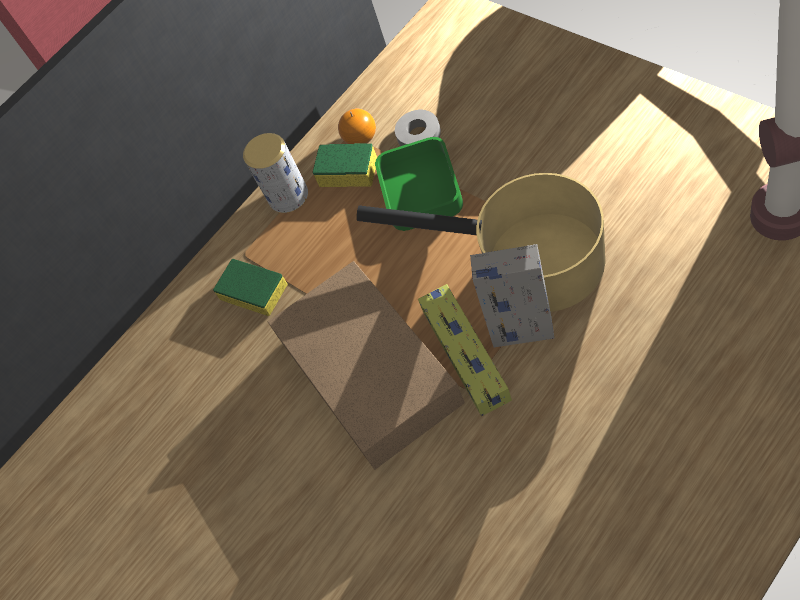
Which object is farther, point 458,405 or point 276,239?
point 276,239

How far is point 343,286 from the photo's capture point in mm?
1399

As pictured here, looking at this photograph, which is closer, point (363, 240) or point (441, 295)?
point (441, 295)

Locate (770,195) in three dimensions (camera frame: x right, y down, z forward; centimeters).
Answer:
(48.6, -13.7, 131.2)

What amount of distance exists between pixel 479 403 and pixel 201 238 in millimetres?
824

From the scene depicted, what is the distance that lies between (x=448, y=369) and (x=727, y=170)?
494 millimetres

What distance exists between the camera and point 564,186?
1.387 metres

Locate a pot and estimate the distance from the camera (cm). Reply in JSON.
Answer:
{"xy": [527, 221], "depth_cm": 145.6}

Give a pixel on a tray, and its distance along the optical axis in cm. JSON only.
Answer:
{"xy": [419, 179], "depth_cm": 154.1}

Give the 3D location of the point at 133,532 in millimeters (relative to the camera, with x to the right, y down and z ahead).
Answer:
(-360, 314, 1350)

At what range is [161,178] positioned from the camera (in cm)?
175.5

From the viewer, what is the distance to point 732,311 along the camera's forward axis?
1.318 meters

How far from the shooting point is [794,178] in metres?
1.261

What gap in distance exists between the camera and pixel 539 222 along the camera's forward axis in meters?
1.450

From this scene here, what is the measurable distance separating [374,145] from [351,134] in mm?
52

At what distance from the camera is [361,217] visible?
4.534ft

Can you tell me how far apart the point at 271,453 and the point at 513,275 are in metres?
0.421

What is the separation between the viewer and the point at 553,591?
3.895 feet

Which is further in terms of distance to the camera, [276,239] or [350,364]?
[276,239]
